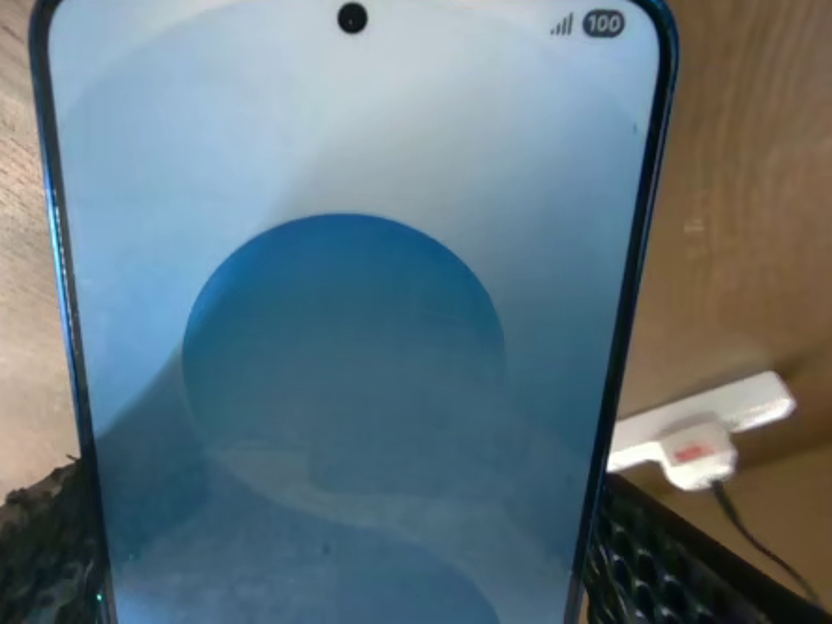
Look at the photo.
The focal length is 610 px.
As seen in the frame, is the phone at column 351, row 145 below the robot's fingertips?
No

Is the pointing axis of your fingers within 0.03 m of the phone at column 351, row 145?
No

